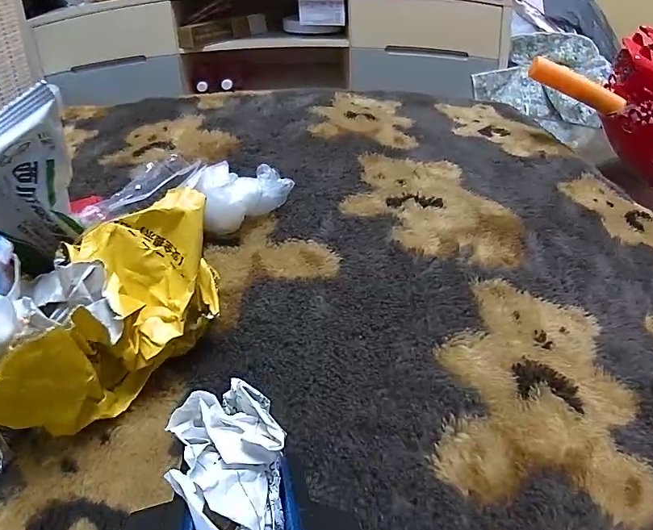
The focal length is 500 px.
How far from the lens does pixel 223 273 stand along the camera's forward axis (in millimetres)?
243

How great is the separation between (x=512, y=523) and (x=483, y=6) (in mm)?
1510

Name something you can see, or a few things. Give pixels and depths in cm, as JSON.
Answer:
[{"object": "yellow wrapper", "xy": [123, 304], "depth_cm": 15.9}, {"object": "TV cabinet", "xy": [269, 30], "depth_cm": 149.8}, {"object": "crumpled white paper ball", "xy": [232, 482], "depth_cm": 9.0}, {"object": "white carton", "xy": [18, 175], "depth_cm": 15.5}]

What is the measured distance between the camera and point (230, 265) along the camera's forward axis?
0.816ft

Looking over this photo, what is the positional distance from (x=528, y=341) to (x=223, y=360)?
0.135 meters

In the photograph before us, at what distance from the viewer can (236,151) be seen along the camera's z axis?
0.367 m

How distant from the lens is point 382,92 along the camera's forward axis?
502 millimetres

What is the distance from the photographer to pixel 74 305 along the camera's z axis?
5.79 inches

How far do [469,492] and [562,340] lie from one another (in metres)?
0.097

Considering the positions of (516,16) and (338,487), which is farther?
(516,16)

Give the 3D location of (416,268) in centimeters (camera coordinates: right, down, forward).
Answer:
(4.6, 0.1, 25.1)

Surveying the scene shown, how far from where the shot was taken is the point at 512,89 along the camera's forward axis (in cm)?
139.3

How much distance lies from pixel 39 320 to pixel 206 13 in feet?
4.966

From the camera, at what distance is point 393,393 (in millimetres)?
184

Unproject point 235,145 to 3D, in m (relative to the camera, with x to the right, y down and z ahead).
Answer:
(-0.068, -0.094, 0.375)

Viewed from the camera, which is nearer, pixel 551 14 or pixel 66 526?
pixel 66 526

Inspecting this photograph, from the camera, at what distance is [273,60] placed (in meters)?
1.501
